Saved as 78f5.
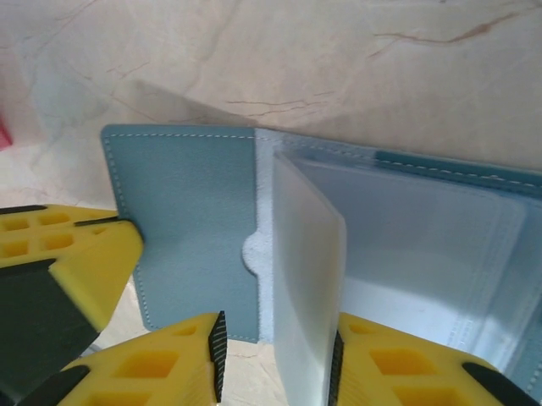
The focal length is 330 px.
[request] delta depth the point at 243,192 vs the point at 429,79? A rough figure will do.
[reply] 41 mm.
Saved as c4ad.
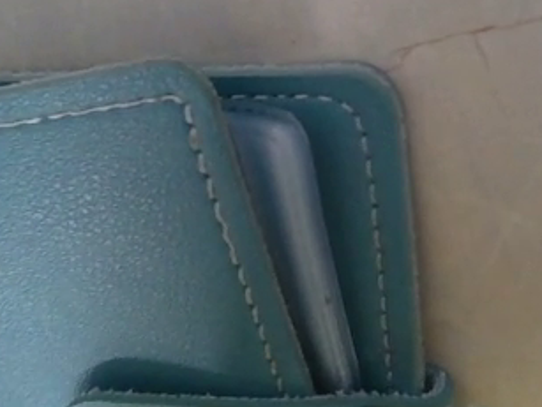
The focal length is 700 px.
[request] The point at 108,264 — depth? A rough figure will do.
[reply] 81 mm.
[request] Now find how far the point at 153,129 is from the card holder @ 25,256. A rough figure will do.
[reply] 27 mm.
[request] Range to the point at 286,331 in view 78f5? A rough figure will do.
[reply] 129 mm.
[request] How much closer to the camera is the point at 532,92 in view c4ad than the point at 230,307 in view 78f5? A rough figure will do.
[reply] 89 mm.
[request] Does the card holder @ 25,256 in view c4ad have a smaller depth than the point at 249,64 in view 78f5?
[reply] Yes.
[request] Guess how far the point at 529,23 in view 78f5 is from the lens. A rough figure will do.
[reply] 71 mm.
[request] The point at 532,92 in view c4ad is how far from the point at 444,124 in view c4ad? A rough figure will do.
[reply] 9 mm.
